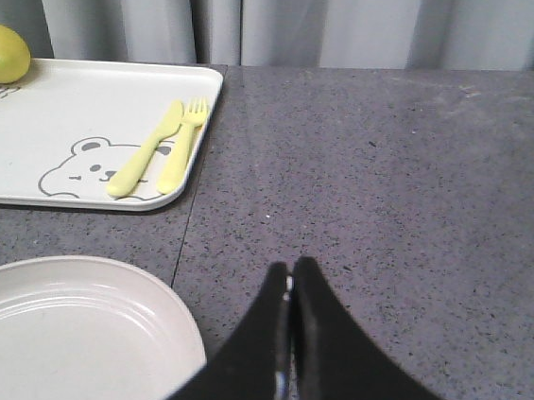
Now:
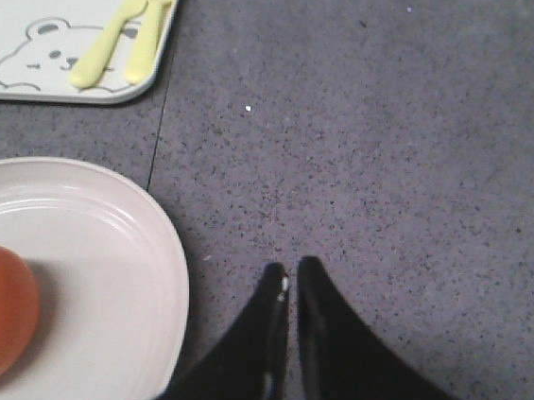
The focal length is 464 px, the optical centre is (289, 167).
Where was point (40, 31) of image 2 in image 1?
[83, 148]
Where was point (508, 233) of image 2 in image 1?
[525, 340]
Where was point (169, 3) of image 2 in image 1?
[200, 125]
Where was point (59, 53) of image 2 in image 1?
[99, 167]
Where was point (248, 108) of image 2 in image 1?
[267, 216]
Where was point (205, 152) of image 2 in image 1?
[226, 256]
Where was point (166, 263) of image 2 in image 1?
[186, 361]
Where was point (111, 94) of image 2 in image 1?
[143, 201]
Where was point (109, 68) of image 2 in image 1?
[143, 180]
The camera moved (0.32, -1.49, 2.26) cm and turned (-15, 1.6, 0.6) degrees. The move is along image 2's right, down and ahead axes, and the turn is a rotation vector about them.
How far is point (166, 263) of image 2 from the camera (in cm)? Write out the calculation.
Same point in image 1: (186, 361)
Lens distortion: small
Corrected for the turn = (186, 361) rotated by (15, -1.6, -0.6) degrees = (181, 231)
Shift in y = 231 - 263 = -32 px
Pixels from centre = 231 - 167 = 64 px
Depth = (focal length * move down - pixels from centre * move ahead) / shift = (464 * (-1.49) - 64 * 2.26) / (-32) = (-691.36 - 144.64) / (-32) = -836 / (-32) = 26.1 cm
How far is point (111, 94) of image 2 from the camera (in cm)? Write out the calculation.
Same point in image 1: (143, 201)
Lens distortion: small
Corrected for the turn = (143, 201) rotated by (15, -1.6, -0.6) degrees = (126, 80)
Shift in x = 126 - 111 = 15 px
Pixels from centre = 126 - 289 = -163 px
Depth = (focal length * move right - pixels from centre * move ahead) / shift = (464 * 0.32 - (-163) * 2.26) / 15 = (148.48 - (-368.38)) / 15 = 516.86 / 15 = 34.5 cm
